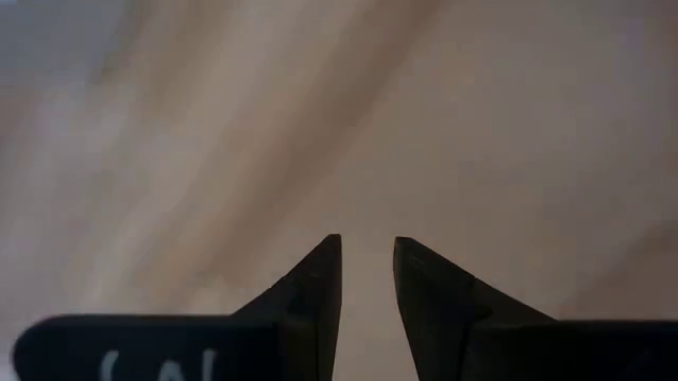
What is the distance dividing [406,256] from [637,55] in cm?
10.9

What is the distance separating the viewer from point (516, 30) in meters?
0.128

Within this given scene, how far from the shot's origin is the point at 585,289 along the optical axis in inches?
4.98

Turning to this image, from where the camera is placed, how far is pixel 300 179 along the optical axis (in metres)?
0.161

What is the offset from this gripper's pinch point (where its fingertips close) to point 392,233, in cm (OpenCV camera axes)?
(1.2, -0.2, 3.9)

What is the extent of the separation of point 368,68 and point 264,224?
8.8cm

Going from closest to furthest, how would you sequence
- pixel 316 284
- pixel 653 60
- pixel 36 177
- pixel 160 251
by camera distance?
1. pixel 316 284
2. pixel 653 60
3. pixel 160 251
4. pixel 36 177

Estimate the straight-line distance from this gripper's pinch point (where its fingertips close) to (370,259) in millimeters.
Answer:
45

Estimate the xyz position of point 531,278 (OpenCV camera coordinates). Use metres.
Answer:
(0.074, 0.033, 0.132)

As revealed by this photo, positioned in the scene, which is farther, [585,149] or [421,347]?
[585,149]

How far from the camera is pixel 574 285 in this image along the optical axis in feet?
0.418

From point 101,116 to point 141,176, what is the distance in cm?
4.6

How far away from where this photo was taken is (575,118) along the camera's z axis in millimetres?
124

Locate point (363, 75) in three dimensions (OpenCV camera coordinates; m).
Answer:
(0.010, -0.051, 0.148)

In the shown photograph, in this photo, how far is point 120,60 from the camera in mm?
193

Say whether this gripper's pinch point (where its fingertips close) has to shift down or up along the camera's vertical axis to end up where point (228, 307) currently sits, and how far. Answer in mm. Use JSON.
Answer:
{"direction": "down", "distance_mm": 41}

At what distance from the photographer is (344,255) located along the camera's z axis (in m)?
0.157

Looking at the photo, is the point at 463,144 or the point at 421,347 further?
the point at 463,144

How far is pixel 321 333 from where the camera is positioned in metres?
0.061

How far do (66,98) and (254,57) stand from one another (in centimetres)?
13.5

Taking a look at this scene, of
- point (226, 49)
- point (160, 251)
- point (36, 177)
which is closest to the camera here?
point (226, 49)

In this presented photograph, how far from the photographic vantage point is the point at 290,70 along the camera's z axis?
0.159 metres

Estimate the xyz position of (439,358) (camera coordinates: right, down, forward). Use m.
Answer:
(0.021, 0.035, 0.072)

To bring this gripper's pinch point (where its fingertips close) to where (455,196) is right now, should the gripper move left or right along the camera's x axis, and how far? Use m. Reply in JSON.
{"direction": "right", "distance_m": 0.036}

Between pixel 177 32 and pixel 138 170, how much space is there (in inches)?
3.12

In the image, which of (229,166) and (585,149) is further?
(229,166)

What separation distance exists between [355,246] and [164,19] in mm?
156
